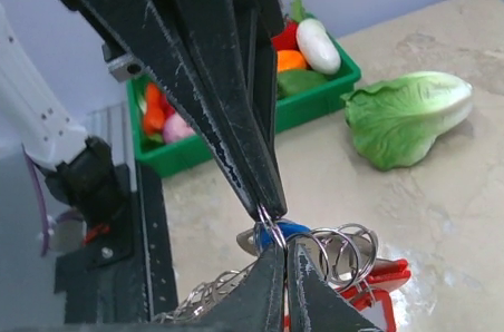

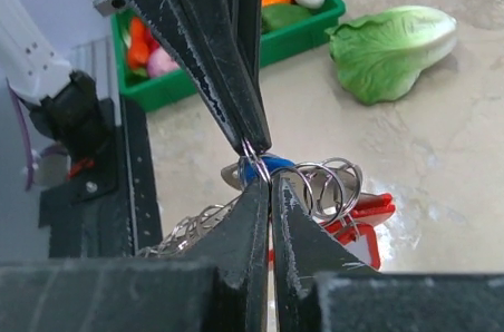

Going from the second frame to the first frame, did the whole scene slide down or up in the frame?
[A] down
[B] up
A
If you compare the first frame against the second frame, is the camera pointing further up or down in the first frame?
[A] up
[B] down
A
